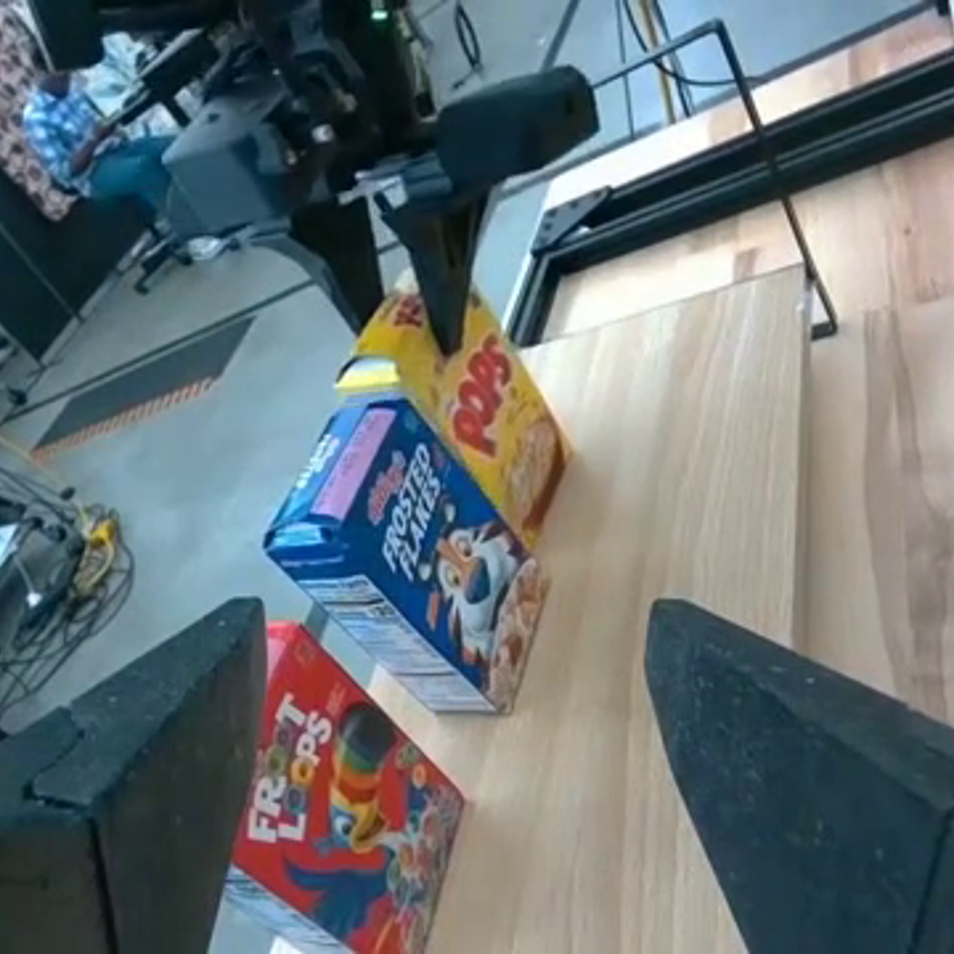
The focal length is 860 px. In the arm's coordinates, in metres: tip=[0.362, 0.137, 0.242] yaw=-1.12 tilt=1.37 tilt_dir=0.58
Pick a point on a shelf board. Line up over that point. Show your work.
Shelf board: at (666, 398)
Where the gripper would land: below the image
Error right in the image: about 0.040 m
Error up in the image: about 0.305 m
Image right, in the arm's axes = (cos(yaw), sin(yaw)) = (cos(-1.12), sin(-1.12)) = (0.436, -0.900)
Image up, in the arm's axes = (-sin(yaw), cos(yaw)) = (0.900, 0.436)
Move = error right * image right + error up * image up = 0.040 * (0.436, -0.900) + 0.305 * (0.900, 0.436) = (0.292, 0.097) m
New position = tip + move = (0.362, 0.137) + (0.292, 0.097) = (0.654, 0.234) m
Length of the move = sqrt(0.292^2 + 0.097^2) = 0.308 m
Already lined up (within 0.02 m)? 0.308 >= 0.02, so no
